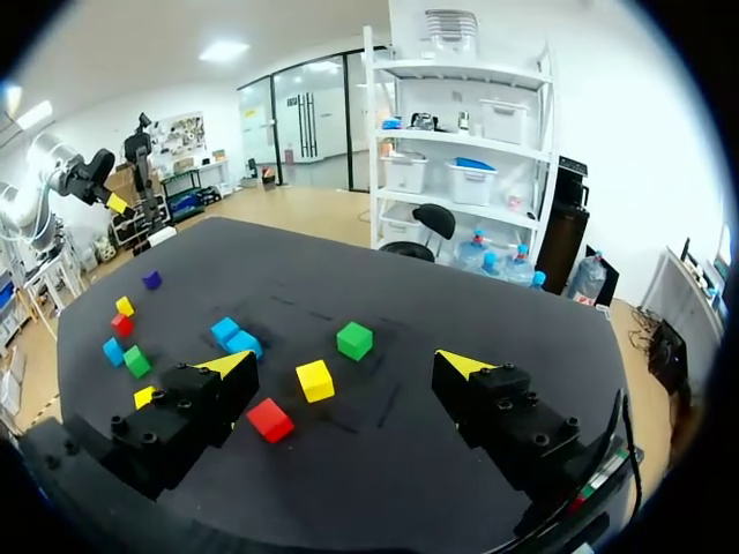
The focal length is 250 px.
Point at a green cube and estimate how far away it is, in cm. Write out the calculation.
Location: (355, 337)
Opposite edges: (342, 328), (366, 352)
Span in pixels = √((366 - 342)² + (352 - 328)²) = 34 px
Real span ≈ 3.9 cm
Distance from the camera = focal length · real span / span in pixels = 250 · 3.9 / 34 = 28.7 cm
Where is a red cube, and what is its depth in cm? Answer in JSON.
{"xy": [268, 418], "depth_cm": 18.2}
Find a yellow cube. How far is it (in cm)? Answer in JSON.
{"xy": [314, 375], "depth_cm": 22.5}
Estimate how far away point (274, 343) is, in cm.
29.9
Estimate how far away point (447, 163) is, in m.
1.26
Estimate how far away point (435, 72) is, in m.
1.13
